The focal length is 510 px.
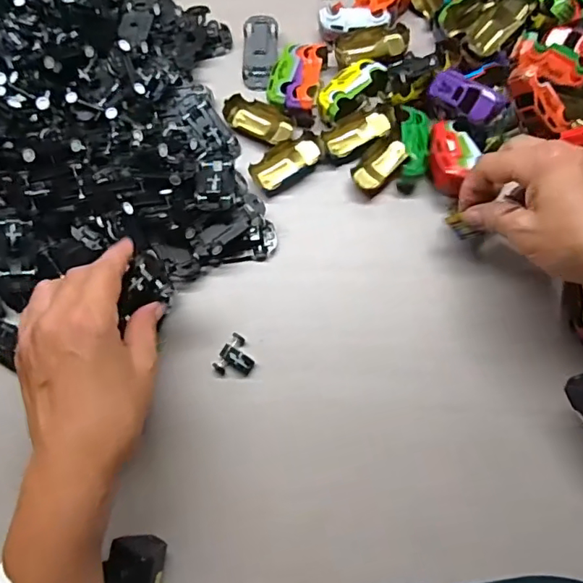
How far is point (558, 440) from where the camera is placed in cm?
37.2

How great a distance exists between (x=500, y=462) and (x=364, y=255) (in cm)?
19.0

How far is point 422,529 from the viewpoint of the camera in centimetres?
37.9

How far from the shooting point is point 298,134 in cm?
43.5

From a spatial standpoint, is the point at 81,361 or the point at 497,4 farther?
the point at 497,4

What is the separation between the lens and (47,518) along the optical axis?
0.283 metres

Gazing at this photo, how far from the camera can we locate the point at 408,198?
43.0cm

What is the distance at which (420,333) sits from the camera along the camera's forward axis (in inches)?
16.29

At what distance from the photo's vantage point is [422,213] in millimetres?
427

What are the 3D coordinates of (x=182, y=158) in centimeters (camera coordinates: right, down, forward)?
(-8.7, -10.7, 40.6)

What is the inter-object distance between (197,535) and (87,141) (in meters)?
0.325

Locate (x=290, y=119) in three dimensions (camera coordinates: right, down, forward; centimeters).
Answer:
(-0.1, -14.7, 43.6)

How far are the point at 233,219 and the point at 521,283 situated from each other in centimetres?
23.4

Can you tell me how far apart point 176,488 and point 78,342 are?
14.9cm

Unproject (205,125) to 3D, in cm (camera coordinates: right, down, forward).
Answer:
(-7.3, -14.2, 43.5)

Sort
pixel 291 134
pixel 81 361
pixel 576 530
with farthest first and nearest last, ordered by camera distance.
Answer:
1. pixel 291 134
2. pixel 576 530
3. pixel 81 361

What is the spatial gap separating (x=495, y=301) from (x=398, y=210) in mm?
107

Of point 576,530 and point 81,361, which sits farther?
point 576,530

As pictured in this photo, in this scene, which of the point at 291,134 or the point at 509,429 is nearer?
the point at 509,429

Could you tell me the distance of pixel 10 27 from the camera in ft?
1.340

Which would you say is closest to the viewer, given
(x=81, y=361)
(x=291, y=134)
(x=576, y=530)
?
(x=81, y=361)

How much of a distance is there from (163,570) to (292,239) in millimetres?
263
